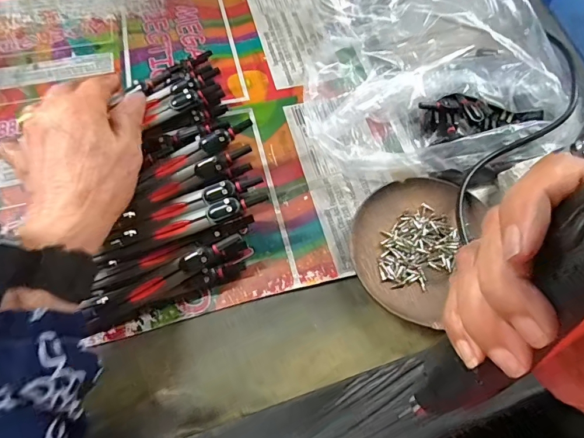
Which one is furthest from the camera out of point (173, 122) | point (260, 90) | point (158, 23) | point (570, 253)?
point (158, 23)

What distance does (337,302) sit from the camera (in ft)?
0.96

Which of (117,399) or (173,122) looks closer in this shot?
(117,399)

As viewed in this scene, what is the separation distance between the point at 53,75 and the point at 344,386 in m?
0.38

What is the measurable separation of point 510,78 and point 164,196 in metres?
0.31

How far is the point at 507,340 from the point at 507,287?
0.85 inches

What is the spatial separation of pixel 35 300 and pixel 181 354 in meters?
0.10

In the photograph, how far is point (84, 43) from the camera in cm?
43.3

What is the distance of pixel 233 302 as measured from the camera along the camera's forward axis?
11.73 inches

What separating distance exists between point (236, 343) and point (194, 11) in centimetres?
36.2

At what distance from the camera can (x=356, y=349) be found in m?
0.28

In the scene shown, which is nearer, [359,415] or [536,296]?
[536,296]

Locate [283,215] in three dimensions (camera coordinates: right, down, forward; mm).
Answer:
(-6, -3, 331)

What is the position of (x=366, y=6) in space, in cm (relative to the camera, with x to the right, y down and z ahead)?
(7.7, -22.0, 41.4)

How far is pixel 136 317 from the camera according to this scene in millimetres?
294

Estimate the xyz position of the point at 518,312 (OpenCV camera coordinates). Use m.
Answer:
(0.079, 0.032, 0.139)

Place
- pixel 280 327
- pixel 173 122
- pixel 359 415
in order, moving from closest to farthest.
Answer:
pixel 359 415
pixel 280 327
pixel 173 122

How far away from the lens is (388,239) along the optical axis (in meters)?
0.31

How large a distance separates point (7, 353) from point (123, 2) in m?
0.41

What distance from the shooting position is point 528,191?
5.30 inches

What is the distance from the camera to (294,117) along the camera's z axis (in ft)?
1.24

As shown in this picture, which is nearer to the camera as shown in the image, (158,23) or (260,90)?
(260,90)

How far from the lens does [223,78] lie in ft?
1.32
